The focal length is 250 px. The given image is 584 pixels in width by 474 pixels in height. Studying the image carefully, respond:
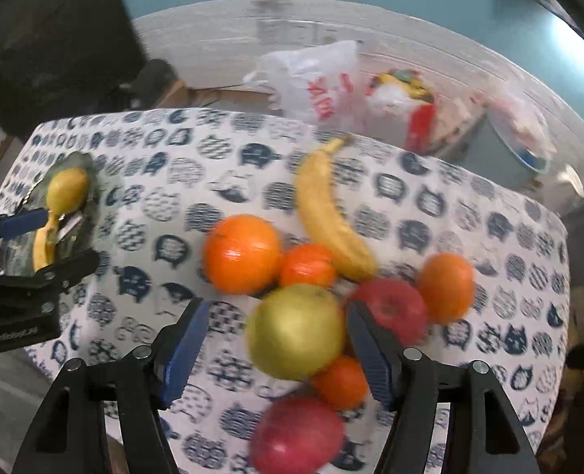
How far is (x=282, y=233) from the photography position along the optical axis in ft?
0.81

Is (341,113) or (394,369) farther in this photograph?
(341,113)

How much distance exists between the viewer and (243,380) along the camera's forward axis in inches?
7.68

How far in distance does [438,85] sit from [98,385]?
33.70 inches

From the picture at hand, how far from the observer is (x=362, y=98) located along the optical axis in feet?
1.72

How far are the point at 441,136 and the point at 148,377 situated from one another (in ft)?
2.59

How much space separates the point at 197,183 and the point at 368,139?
197 millimetres

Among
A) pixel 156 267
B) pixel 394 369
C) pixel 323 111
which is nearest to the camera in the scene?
pixel 394 369

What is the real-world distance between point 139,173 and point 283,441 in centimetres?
31.3

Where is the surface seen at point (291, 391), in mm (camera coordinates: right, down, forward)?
(2, 135, 192)

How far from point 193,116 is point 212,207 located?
0.456 ft

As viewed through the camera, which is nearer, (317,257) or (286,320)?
(286,320)

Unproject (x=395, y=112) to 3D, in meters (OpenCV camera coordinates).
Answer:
(0.229, -0.272, 0.475)

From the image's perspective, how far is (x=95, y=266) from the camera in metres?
0.13

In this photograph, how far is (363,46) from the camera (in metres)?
0.54

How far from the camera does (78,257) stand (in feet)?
0.39

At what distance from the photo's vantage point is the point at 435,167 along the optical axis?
24.8cm

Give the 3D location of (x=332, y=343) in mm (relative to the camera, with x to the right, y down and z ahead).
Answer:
(28, 72, 158)

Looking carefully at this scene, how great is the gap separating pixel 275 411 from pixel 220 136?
0.935 feet

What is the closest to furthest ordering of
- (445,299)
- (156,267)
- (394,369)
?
(394,369)
(445,299)
(156,267)

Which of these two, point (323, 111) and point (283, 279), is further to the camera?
point (323, 111)

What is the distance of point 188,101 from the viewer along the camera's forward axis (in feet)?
2.81

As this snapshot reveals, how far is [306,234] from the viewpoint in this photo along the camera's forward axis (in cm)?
24.8
